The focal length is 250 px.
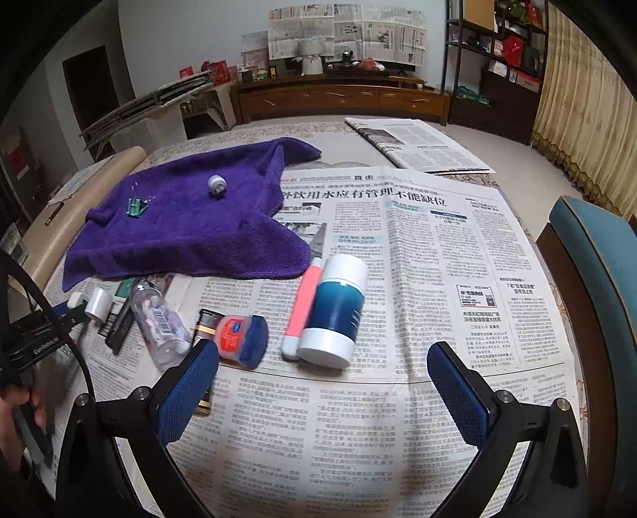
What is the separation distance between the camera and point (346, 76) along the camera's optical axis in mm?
1471

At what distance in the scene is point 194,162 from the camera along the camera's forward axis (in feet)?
1.10

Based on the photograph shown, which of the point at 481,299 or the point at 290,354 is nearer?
the point at 290,354

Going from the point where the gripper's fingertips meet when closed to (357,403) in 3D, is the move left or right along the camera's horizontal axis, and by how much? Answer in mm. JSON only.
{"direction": "right", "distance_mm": 21}

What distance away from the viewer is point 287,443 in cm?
12.9

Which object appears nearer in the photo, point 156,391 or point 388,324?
point 156,391

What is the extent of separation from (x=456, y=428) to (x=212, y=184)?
1.170ft

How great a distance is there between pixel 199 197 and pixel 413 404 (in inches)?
13.50

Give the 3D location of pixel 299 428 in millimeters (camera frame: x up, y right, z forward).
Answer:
(-102, -15, 135)

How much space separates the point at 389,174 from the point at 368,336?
0.22 m

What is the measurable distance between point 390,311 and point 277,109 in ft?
7.00

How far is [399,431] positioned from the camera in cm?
12.9

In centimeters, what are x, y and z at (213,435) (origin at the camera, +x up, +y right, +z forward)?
(-11.3, -7.6, 13.1)

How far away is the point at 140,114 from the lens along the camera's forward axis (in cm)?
88.7

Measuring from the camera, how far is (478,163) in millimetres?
344

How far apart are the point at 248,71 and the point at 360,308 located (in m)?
2.29

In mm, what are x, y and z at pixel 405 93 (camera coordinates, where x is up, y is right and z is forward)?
(1443, 666, 1512)

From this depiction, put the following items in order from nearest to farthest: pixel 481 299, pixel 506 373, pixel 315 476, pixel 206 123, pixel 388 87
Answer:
pixel 315 476
pixel 506 373
pixel 481 299
pixel 388 87
pixel 206 123

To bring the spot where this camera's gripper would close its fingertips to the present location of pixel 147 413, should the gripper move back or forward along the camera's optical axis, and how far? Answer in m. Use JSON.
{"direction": "back", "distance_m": 0.078}

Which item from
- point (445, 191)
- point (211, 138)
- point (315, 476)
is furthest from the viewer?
point (211, 138)

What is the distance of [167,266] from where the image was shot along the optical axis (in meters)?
0.21

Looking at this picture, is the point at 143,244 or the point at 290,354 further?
the point at 143,244

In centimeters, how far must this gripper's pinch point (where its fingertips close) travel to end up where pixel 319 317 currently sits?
2.4

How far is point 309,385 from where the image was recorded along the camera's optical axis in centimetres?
15.5

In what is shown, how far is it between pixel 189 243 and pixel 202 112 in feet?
7.16

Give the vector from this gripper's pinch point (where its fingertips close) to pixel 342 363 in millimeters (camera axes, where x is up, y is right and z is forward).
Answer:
(-20, 11, 15)

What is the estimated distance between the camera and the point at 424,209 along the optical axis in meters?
0.26
